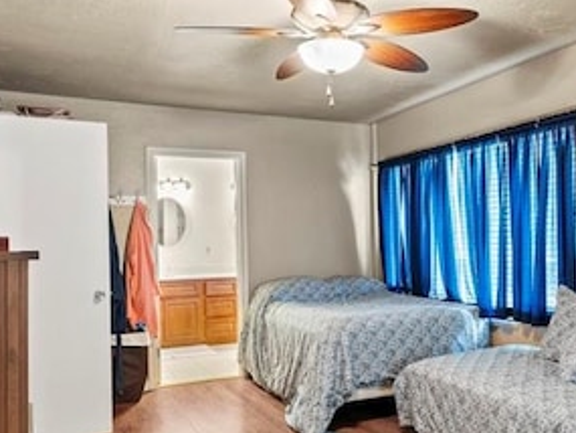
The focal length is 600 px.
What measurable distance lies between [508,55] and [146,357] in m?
3.46

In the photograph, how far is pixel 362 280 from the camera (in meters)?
5.52

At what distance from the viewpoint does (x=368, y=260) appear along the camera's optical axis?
19.6ft

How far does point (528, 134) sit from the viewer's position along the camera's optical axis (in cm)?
385

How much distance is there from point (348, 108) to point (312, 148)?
63 cm

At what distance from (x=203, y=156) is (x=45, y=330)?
2201 millimetres

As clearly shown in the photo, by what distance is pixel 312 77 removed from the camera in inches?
173

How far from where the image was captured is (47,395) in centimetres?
382

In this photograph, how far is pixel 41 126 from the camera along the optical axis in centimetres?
391

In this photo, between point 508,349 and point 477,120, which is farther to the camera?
point 477,120

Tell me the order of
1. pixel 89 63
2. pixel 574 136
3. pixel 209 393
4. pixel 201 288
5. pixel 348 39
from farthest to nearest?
1. pixel 201 288
2. pixel 209 393
3. pixel 89 63
4. pixel 574 136
5. pixel 348 39

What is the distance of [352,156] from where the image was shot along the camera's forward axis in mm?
5986

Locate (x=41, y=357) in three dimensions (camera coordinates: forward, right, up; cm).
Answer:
(382, -146, -86)

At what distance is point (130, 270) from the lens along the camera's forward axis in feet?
16.1

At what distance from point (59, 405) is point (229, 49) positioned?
95.1 inches

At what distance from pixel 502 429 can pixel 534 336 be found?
1367 millimetres

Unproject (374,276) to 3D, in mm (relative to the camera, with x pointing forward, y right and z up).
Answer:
(5935, 893, -604)

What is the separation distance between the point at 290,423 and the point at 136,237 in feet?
6.58

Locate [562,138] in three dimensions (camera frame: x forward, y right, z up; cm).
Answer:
(358, 172, 49)

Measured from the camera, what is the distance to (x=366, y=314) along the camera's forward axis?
4.05 m

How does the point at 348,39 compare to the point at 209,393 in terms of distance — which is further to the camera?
the point at 209,393

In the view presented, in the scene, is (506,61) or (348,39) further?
(506,61)

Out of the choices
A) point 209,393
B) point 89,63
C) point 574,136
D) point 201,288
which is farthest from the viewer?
point 201,288
